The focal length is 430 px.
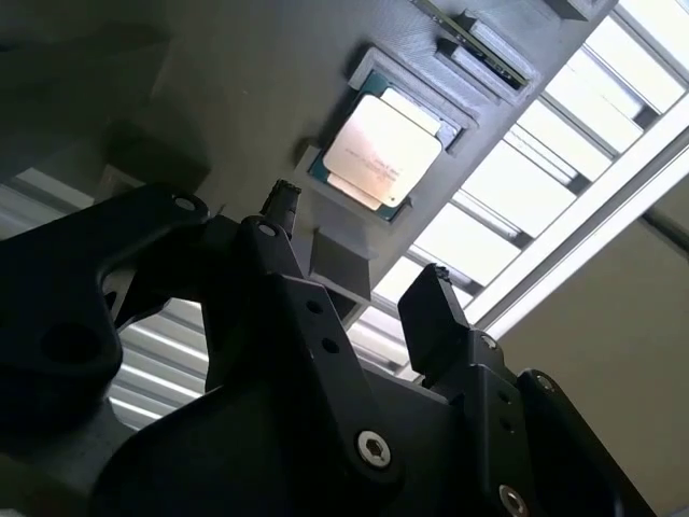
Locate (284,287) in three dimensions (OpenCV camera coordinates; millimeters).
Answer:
(-12, 6, 87)

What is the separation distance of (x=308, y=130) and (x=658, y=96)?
163 mm

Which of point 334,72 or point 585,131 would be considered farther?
point 585,131

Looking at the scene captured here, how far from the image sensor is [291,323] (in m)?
0.08

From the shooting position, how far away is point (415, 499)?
0.214ft

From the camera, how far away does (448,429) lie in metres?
0.08

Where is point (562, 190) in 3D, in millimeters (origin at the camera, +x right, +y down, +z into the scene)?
(114, -35, 220)

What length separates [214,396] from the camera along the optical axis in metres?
0.07

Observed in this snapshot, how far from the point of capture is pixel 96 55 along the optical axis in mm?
126

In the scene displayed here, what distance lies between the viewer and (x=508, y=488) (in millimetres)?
68

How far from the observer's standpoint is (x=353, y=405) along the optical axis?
68 mm

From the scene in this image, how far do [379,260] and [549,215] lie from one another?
0.310 ft

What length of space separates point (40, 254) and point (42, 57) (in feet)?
0.22

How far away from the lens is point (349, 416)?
65mm

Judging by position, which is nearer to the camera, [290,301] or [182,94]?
[290,301]

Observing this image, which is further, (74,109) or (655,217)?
(655,217)

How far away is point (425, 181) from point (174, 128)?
120 millimetres

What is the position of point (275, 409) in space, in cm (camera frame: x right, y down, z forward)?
(-1.2, 2.6, 7.2)

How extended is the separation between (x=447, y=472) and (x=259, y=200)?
0.549 ft

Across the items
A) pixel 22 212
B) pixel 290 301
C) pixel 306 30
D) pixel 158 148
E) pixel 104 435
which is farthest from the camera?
pixel 22 212

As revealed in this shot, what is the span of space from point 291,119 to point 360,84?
3.6 centimetres

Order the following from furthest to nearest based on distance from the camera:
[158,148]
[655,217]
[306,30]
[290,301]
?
[655,217], [158,148], [306,30], [290,301]

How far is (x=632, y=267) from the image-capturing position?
0.48 metres
